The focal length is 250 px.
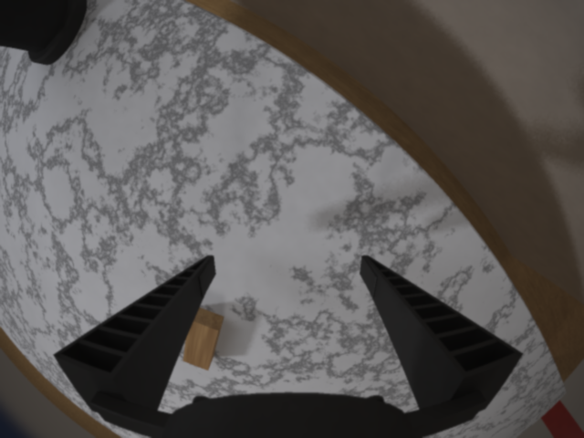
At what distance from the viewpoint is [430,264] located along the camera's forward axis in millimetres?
189

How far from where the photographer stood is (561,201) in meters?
0.336

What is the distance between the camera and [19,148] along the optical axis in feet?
0.548

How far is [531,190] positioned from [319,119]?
25.50 inches

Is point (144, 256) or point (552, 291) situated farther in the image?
point (552, 291)

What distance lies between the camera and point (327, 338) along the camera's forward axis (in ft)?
0.695

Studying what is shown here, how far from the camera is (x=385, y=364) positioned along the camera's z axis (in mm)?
222

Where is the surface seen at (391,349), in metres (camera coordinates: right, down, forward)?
(0.099, 0.131, 0.216)

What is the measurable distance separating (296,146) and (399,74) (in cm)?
55.8

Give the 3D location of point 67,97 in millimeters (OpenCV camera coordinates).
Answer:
(-217, -118, 155)

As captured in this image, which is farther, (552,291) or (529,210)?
(552,291)

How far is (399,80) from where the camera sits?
0.565 m

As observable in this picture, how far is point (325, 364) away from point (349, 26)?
26.23 inches

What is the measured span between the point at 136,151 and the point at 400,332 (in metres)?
0.213

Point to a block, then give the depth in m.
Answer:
[203,338], 0.192 m

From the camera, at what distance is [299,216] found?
0.595 feet

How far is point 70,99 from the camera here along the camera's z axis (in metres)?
0.156

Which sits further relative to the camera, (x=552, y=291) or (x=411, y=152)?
(x=552, y=291)
